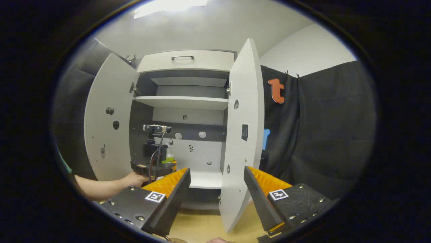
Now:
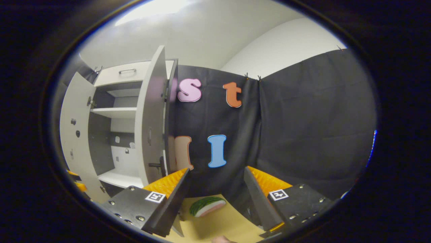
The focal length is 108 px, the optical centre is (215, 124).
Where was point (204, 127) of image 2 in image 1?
hidden
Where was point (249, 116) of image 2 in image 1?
[290, 113]
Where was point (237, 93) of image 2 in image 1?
[281, 89]
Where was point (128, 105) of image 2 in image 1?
[175, 94]
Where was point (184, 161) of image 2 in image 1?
hidden
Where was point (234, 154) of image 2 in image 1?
[274, 148]
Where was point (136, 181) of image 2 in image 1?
hidden
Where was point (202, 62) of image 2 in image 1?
hidden
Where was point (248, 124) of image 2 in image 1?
[289, 121]
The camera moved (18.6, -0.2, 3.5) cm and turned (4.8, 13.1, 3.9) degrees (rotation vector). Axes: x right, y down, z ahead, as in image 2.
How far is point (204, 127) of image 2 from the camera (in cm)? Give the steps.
Match in image 1: hidden, so can't triangulate
Depth ~ 84.1 cm
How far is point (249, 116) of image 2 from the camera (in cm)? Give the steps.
Match in image 1: (290, 113)
Lens distortion: too large to triangulate
Depth ~ 100.2 cm
